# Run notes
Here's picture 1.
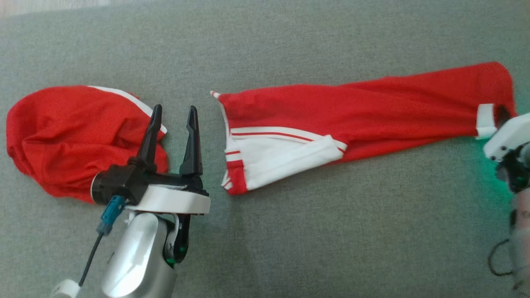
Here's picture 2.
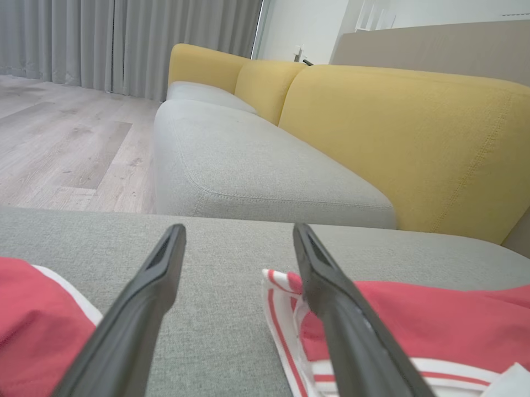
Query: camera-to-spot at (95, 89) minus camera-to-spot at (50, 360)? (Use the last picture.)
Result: ~285.4 cm
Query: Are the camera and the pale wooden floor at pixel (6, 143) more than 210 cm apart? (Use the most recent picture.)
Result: no
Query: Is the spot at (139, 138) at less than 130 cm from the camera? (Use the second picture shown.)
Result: no
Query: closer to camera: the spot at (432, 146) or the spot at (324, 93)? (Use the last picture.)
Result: the spot at (432, 146)
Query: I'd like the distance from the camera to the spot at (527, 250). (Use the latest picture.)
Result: ~75.6 cm
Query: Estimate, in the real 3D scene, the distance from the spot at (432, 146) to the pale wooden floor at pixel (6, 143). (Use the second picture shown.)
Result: ~174.1 cm
